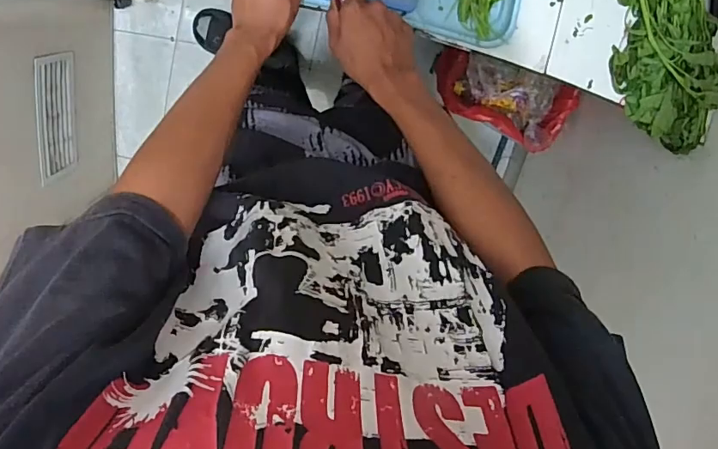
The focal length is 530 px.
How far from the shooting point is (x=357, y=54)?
537 mm

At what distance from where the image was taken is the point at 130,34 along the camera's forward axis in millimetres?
1397

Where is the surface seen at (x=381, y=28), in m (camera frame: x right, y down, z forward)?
(0.030, -0.206, 0.537)

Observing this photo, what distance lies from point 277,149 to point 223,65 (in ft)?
0.46

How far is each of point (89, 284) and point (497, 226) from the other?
12.32 inches

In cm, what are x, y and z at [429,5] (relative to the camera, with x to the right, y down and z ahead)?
(9.7, -26.7, 61.2)

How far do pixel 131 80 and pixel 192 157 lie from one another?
1264 millimetres

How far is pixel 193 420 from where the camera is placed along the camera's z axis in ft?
0.74

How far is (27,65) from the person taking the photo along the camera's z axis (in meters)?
0.95

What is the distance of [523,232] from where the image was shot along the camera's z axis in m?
0.43

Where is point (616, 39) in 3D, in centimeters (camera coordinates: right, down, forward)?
(36.4, -24.5, 63.2)

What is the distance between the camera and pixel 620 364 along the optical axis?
35.9cm

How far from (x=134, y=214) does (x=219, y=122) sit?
0.393 feet

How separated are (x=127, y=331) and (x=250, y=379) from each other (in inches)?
3.27

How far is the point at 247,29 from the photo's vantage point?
0.50 meters

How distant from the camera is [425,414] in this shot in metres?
0.27

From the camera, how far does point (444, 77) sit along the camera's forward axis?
3.886ft
